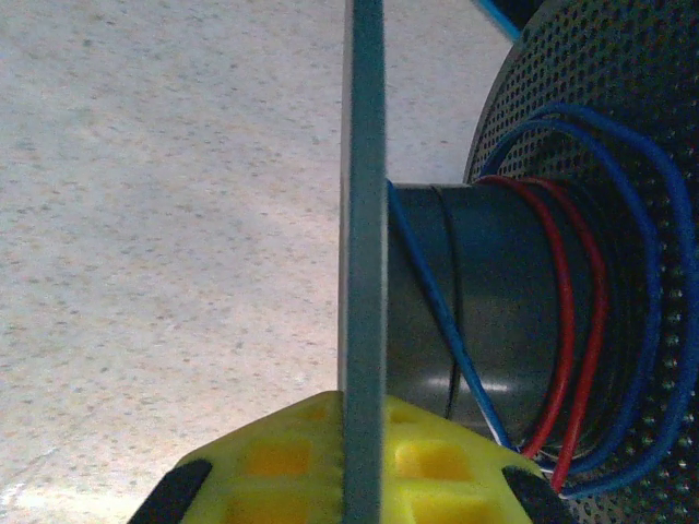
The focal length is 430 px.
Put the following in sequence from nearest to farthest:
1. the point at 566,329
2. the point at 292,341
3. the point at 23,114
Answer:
the point at 566,329, the point at 23,114, the point at 292,341

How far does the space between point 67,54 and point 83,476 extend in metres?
0.280

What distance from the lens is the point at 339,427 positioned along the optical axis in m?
0.074

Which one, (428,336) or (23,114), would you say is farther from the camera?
(23,114)

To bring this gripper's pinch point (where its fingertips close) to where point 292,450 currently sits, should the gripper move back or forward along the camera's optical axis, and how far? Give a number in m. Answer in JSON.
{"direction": "back", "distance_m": 0.022}

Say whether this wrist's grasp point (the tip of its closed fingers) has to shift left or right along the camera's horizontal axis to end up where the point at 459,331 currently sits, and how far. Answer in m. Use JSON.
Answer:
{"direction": "right", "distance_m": 0.025}

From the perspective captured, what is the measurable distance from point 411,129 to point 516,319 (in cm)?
34.5

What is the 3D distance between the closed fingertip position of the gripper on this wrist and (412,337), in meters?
0.023

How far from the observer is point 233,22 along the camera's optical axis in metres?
0.319

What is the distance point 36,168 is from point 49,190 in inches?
0.58

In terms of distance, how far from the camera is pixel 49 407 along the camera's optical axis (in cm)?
27.5

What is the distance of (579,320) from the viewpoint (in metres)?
0.102

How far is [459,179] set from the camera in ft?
1.488

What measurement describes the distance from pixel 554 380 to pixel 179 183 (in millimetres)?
281

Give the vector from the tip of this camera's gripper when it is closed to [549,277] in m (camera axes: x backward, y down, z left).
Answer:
(-0.012, -0.030, -0.049)

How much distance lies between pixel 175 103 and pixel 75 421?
23.0cm

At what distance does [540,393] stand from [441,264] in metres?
0.041

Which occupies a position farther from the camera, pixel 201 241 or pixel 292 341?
pixel 292 341

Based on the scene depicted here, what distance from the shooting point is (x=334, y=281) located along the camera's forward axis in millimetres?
381

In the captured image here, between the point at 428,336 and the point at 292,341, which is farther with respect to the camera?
the point at 292,341

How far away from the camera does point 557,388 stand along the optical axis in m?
0.103

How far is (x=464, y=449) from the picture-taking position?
68mm

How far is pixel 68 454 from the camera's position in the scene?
0.925 feet

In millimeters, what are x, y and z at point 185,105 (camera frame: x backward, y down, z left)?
(-306, -113, 119)

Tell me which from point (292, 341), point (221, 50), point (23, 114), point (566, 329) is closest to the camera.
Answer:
point (566, 329)

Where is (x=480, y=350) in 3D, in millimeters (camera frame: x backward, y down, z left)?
(-103, 22, -32)

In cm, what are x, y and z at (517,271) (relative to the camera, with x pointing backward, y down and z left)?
(-10.5, 0.2, -4.1)
